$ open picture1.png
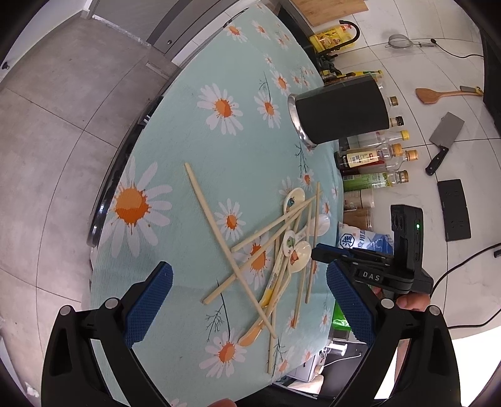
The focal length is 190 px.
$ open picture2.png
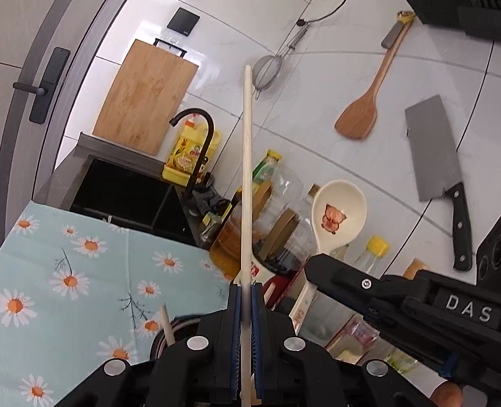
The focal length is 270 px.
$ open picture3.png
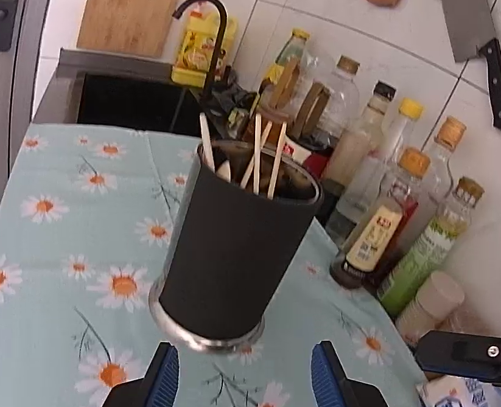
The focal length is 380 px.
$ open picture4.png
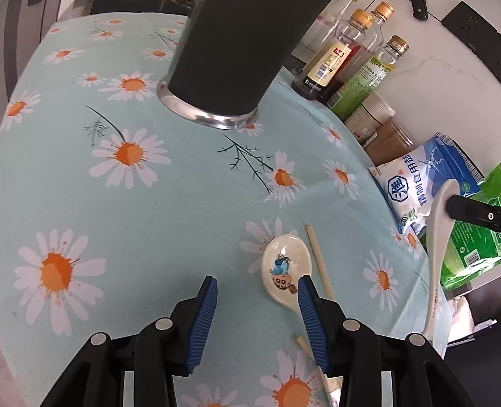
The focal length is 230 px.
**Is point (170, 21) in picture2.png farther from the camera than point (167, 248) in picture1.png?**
Yes

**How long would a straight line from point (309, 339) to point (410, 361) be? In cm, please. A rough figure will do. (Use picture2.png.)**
Around 17 cm

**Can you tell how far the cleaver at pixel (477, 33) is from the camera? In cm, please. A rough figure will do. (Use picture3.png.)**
Around 41 cm

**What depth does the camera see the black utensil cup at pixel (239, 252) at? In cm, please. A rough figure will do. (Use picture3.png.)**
Around 28 cm

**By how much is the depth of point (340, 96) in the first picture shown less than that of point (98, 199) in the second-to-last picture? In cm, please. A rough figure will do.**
21 cm

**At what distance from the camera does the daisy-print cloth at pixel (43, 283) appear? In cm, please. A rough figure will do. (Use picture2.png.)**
Around 27 cm

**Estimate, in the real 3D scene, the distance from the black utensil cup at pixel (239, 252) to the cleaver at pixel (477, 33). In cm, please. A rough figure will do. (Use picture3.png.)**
Around 44 cm

